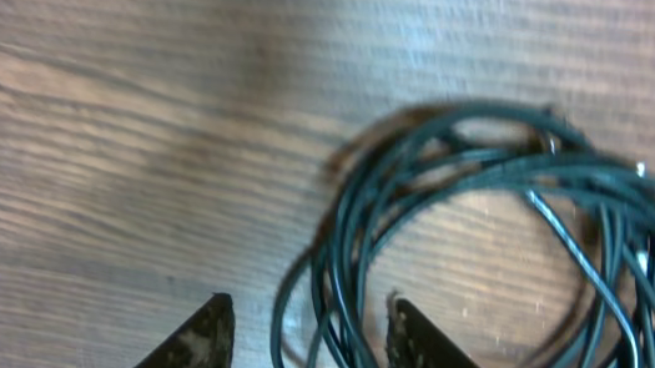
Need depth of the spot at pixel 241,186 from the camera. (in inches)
6.0 in, roughly.

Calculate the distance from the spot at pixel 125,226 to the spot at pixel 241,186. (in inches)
It comes to 1.9 in.

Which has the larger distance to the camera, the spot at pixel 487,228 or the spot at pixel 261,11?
The spot at pixel 487,228 is more distant.

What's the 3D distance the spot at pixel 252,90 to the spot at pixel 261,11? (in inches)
It comes to 1.1 in.

